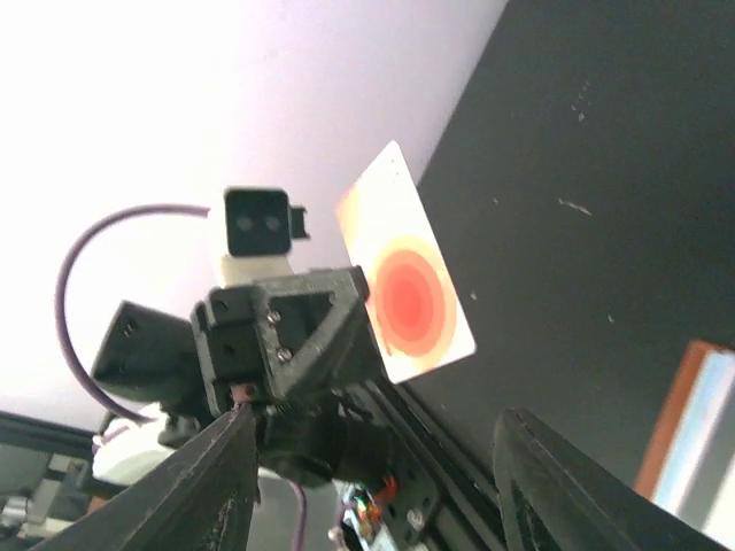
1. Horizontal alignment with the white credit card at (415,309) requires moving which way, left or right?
Right
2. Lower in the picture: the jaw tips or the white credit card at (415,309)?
The jaw tips
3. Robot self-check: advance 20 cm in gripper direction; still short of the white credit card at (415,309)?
No
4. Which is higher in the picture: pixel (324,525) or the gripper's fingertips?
The gripper's fingertips
